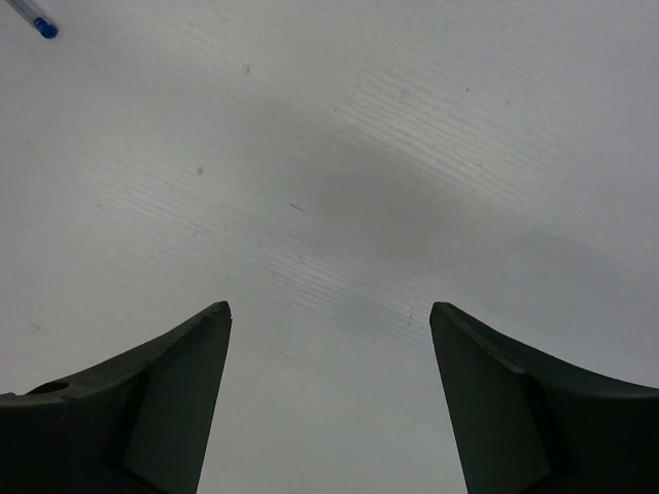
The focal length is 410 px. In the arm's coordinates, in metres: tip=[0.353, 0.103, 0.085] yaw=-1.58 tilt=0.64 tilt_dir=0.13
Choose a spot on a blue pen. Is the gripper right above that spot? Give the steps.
Blue pen: at (37, 25)
Spot straight below the gripper: (347, 254)
Error right in the picture ~ -0.172 m
Error up in the picture ~ 0.132 m
Picture right, in the arm's axes = (cos(yaw), sin(yaw)) = (cos(-1.58), sin(-1.58)) = (-0.009, -1.000)
Picture up, in the arm's axes = (-sin(yaw), cos(yaw)) = (1.000, -0.009)
Move = error right * picture right + error up * picture up = -0.172 * (-0.009, -1.000) + 0.132 * (1.000, -0.009) = (0.134, 0.171) m
Goal = tip + move = (0.353, 0.103) + (0.134, 0.171) = (0.487, 0.274) m
Length of the move = sqrt(0.134**2 + 0.171**2) = 0.217 m
Lined up (within 0.02 m)? 0.217 >= 0.02, so no
